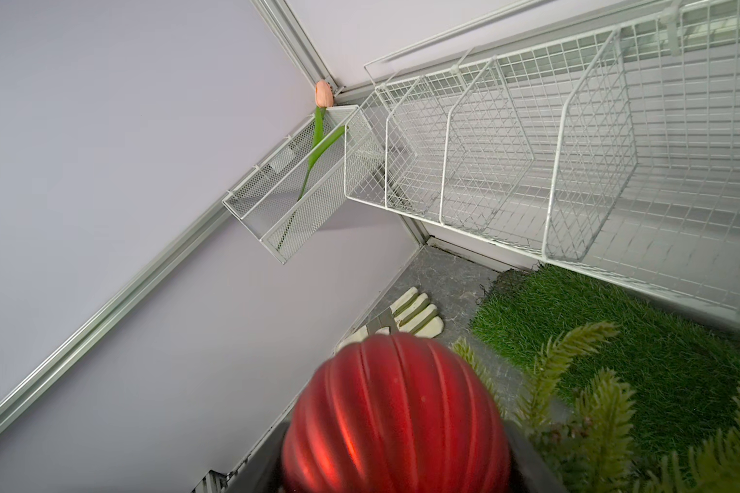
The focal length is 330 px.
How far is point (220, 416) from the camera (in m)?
0.693
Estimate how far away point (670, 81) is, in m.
0.248
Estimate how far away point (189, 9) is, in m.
0.524
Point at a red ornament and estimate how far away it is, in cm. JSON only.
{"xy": [395, 455], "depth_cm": 6.4}
